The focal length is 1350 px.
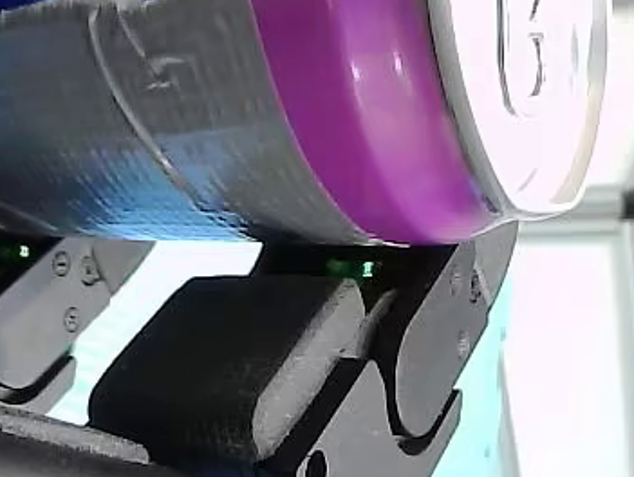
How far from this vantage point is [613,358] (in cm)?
131.8

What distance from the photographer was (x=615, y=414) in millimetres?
1327

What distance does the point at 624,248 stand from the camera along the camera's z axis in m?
1.298

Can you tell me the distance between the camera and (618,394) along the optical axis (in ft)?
4.336

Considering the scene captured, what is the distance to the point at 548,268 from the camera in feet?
4.376

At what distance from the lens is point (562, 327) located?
1.335m
